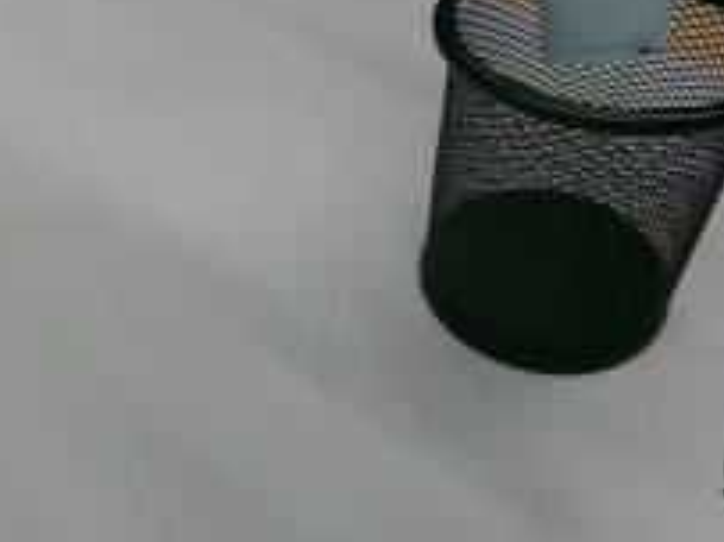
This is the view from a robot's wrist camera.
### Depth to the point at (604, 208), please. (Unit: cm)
20.3 centimetres

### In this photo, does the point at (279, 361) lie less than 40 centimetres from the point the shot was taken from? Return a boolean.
True

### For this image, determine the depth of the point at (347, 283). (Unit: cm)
27.3 centimetres

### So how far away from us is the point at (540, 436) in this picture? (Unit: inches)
9.2 inches

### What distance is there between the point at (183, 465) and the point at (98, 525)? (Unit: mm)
29 millimetres

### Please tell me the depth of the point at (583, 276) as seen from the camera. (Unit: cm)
22.5 centimetres

